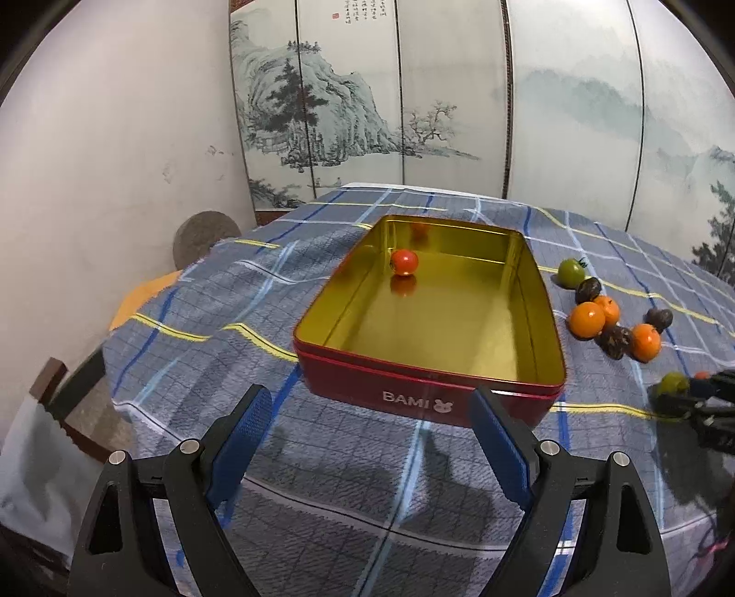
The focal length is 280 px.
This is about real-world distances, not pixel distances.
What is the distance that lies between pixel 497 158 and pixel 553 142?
0.22 m

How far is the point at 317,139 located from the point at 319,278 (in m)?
1.23

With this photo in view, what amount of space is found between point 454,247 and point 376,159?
41.05 inches

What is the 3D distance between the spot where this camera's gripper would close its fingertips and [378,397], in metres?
0.05

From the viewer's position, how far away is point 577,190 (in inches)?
27.46

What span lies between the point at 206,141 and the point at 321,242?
1.55m

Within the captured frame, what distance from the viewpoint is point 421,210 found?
0.50 meters

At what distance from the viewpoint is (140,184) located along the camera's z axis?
971 millimetres

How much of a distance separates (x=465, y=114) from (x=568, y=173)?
0.41 metres

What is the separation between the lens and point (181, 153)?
43.95 inches

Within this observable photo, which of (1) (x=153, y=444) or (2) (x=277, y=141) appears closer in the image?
(1) (x=153, y=444)

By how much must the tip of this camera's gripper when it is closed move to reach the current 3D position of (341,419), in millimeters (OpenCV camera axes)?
(-18, 38, 46)

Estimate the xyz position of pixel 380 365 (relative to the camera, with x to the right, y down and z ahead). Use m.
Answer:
(0.007, 0.030, 0.154)

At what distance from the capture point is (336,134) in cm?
115.3

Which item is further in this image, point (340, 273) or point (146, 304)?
point (146, 304)

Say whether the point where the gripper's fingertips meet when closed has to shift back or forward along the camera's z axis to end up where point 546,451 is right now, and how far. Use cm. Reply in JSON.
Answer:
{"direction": "back", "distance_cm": 6.7}

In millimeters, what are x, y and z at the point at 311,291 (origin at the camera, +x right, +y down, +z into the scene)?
(-57, -19, 279)

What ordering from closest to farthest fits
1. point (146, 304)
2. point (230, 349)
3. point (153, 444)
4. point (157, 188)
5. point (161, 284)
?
point (153, 444) < point (230, 349) < point (146, 304) < point (161, 284) < point (157, 188)

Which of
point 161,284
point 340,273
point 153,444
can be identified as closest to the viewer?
point 153,444

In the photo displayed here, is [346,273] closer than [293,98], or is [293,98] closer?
[346,273]

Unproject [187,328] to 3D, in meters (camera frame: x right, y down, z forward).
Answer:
(-0.198, 0.020, 0.264)

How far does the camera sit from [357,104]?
40.24 inches

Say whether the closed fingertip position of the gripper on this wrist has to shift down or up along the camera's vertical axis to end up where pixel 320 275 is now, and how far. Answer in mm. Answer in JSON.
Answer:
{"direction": "up", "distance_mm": 76}

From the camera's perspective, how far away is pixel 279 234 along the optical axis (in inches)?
17.53

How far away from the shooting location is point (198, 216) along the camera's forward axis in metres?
1.29

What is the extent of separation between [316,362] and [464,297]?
17.7cm

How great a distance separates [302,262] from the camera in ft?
1.07
